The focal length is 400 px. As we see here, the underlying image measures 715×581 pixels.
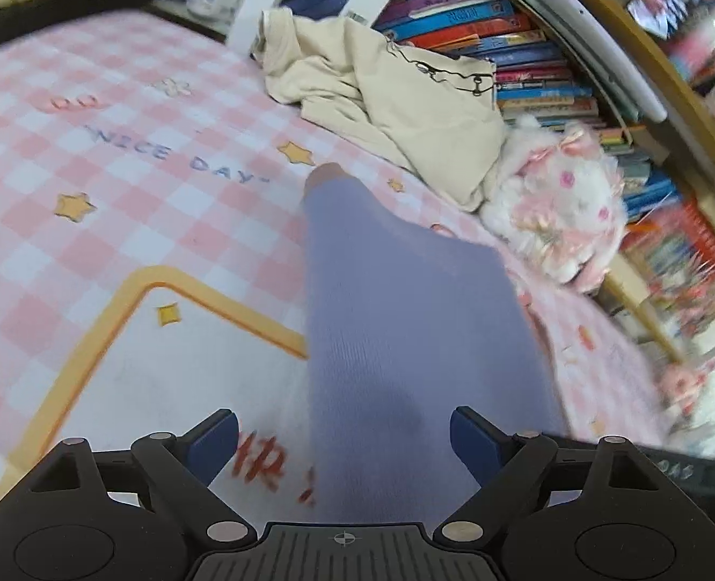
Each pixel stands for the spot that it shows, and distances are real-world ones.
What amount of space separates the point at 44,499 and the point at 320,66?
45.0cm

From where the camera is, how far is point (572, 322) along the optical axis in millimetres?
451

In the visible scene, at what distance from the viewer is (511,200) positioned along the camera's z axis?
1.428ft

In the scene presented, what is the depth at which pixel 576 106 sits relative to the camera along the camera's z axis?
46.7 centimetres

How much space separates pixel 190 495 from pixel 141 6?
642mm

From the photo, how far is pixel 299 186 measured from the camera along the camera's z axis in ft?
1.041

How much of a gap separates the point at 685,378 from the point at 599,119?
0.442 metres

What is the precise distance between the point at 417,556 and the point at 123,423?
0.495 feet

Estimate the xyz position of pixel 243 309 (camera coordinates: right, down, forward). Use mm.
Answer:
(-64, 10, 221)

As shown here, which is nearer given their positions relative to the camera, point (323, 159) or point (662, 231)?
point (323, 159)

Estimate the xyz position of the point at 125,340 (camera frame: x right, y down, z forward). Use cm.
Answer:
(-11.3, 2.3, 17.2)

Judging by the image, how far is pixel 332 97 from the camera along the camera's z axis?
406 millimetres

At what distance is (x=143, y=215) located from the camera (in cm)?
22.1

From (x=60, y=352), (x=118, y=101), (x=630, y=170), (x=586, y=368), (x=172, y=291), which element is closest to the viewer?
(x=60, y=352)

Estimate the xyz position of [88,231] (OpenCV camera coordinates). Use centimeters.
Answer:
(-15.5, -3.7, 19.3)

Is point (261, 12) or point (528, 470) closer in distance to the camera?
point (528, 470)

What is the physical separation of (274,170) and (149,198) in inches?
4.46

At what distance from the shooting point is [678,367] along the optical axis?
0.522 m

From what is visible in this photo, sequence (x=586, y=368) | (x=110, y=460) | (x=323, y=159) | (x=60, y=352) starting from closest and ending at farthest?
(x=110, y=460) < (x=60, y=352) < (x=323, y=159) < (x=586, y=368)

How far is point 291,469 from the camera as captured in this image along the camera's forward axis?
0.587 feet

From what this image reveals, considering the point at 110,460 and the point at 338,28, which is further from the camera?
the point at 338,28

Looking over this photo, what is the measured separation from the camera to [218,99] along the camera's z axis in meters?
0.341

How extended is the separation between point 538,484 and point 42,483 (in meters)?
0.110
